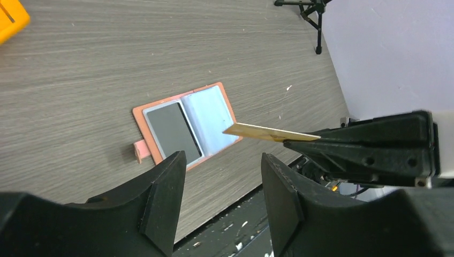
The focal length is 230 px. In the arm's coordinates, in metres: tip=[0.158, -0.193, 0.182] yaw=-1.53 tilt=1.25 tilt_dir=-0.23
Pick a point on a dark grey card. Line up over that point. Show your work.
Dark grey card: at (172, 131)
Spot straight below the gripper: (132, 174)
Gap right in the image ~ 0.047 m
Gap up in the image ~ 0.061 m
Image right, in the arm's axes = (cos(yaw), sin(yaw)) = (cos(-1.53), sin(-1.53)) = (0.041, -0.999)
Image up, in the arm's axes = (-sin(yaw), cos(yaw)) = (0.999, 0.041)
Move = gap right * image right + gap up * image up = 0.047 * (0.041, -0.999) + 0.061 * (0.999, 0.041) = (0.063, -0.044) m
Goal = tip + move = (0.158, -0.193) + (0.063, -0.044) = (0.221, -0.237) m
Distance to move = sqrt(0.063**2 + (-0.044)**2) = 0.077 m
Lined up to begin with (within 0.02 m)? 0.077 >= 0.02, so no
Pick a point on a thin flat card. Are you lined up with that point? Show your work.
Thin flat card: at (267, 132)
Spot straight below the gripper: (132, 174)
Gap right in the image ~ 0.085 m
Gap up in the image ~ 0.039 m
Image right, in the arm's axes = (cos(yaw), sin(yaw)) = (cos(-1.53), sin(-1.53)) = (0.041, -0.999)
Image up, in the arm's axes = (-sin(yaw), cos(yaw)) = (0.999, 0.041)
Move = gap right * image right + gap up * image up = 0.085 * (0.041, -0.999) + 0.039 * (0.999, 0.041) = (0.042, -0.083) m
Goal = tip + move = (0.158, -0.193) + (0.042, -0.083) = (0.200, -0.276) m
Distance to move = sqrt(0.042**2 + (-0.083)**2) = 0.093 m
Lined up (within 0.02 m)? 0.093 >= 0.02, so no
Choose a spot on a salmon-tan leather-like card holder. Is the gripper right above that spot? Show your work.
Salmon-tan leather-like card holder: at (211, 115)
Spot straight below the gripper: (132, 174)
Gap right in the image ~ 0.107 m
Gap up in the image ~ 0.097 m
Image right, in the arm's axes = (cos(yaw), sin(yaw)) = (cos(-1.53), sin(-1.53)) = (0.041, -0.999)
Image up, in the arm's axes = (-sin(yaw), cos(yaw)) = (0.999, 0.041)
Move = gap right * image right + gap up * image up = 0.107 * (0.041, -0.999) + 0.097 * (0.999, 0.041) = (0.101, -0.103) m
Goal = tip + move = (0.158, -0.193) + (0.101, -0.103) = (0.259, -0.296) m
Distance to move = sqrt(0.101**2 + (-0.103)**2) = 0.144 m
Lined up (within 0.02 m)? 0.144 >= 0.02, so no
